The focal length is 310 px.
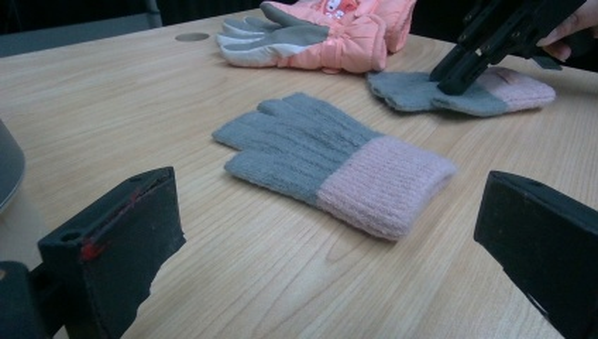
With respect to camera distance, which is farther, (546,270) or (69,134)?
(69,134)

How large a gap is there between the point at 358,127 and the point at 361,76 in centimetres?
13.4

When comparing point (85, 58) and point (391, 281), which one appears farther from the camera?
point (85, 58)

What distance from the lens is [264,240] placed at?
160mm

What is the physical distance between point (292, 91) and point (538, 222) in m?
0.26

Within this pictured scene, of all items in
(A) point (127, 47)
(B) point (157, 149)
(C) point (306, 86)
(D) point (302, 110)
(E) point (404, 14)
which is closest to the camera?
(B) point (157, 149)

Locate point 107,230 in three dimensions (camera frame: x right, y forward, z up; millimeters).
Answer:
(-39, 63, -13)

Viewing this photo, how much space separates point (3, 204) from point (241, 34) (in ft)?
1.16

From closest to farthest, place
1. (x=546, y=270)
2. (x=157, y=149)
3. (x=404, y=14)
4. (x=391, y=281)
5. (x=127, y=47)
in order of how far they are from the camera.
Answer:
(x=546, y=270) → (x=391, y=281) → (x=157, y=149) → (x=404, y=14) → (x=127, y=47)

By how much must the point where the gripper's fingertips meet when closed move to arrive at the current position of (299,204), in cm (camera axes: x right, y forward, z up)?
(-0.9, 6.8, -1.3)

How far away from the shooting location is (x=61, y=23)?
1.30m

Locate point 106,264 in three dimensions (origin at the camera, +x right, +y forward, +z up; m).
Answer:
(-0.040, 0.062, -0.019)

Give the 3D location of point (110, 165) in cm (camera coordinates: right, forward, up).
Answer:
(-12.8, 20.7, 0.3)

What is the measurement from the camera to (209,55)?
0.39 m

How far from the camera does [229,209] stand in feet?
0.58

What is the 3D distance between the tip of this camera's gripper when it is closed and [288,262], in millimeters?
55

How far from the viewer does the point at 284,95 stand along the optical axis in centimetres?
30.1

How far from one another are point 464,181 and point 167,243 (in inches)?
7.38

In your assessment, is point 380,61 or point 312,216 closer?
point 312,216

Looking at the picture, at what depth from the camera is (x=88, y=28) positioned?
1358mm

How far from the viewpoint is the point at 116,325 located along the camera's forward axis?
6.6 centimetres

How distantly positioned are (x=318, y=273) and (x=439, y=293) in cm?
5.6

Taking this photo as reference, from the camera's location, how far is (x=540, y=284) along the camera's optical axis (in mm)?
70

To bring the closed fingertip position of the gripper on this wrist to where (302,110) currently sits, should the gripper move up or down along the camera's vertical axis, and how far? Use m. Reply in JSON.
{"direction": "up", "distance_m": 0.055}

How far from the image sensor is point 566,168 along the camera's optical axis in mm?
216

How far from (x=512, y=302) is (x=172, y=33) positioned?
0.52 m

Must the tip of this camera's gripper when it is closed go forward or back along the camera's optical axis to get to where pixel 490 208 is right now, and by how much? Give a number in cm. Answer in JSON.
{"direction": "back", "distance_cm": 2.9}
